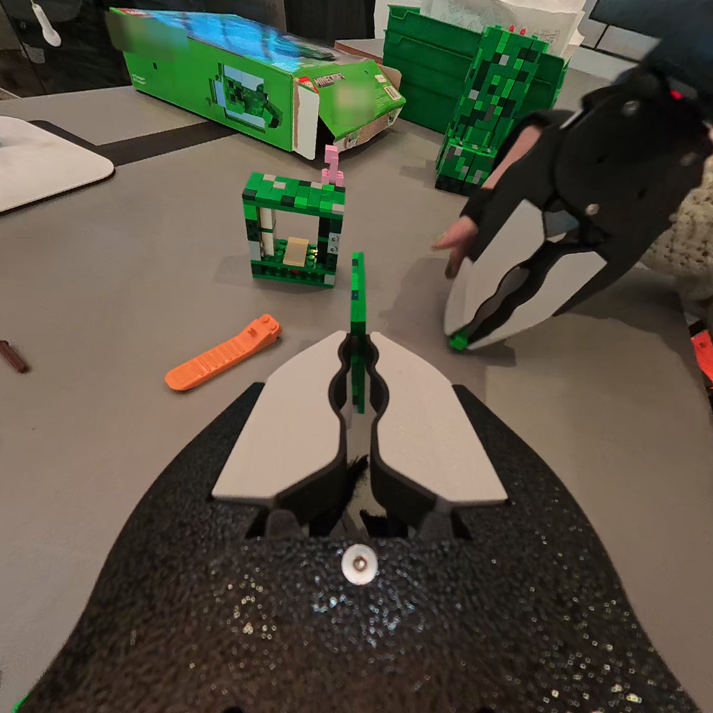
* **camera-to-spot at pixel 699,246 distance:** 23.0 centimeters
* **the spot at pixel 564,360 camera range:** 24.1 centimeters
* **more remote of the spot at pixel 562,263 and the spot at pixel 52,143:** the spot at pixel 52,143
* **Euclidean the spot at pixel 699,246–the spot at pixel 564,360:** 13.0 centimeters
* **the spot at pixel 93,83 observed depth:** 207.7 centimeters
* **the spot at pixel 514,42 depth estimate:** 30.6 centimeters
